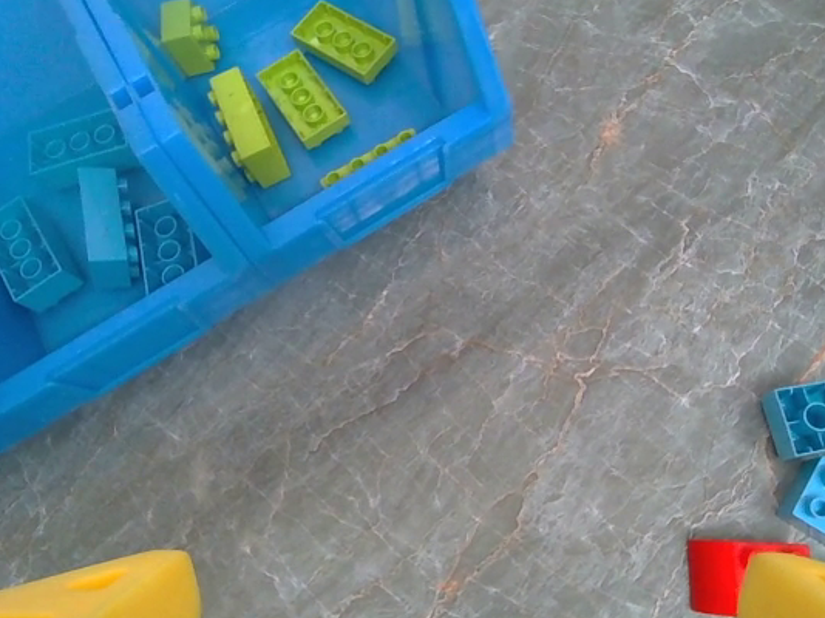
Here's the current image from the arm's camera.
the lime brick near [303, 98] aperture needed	3 centimeters
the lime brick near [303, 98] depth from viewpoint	38 centimeters
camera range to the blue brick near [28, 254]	35 centimeters
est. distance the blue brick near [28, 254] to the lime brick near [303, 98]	19 centimeters
